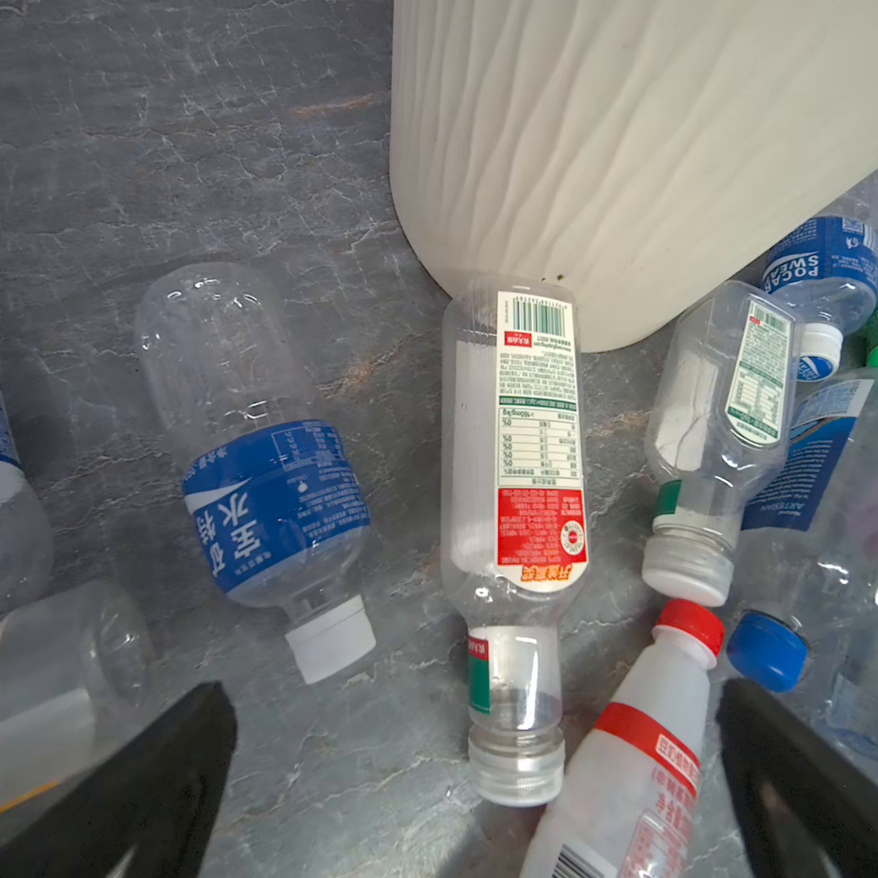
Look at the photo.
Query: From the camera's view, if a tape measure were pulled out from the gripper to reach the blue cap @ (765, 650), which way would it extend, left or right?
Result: right
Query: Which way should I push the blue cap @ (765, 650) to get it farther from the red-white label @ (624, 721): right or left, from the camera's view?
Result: right
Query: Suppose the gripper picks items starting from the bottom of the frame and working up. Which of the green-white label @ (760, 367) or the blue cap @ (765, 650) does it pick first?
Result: the blue cap
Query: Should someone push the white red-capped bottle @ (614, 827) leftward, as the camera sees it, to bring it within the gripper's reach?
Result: yes
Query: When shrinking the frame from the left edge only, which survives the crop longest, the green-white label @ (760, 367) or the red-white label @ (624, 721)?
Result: the green-white label
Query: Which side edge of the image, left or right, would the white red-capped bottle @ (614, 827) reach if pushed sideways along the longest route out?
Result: left
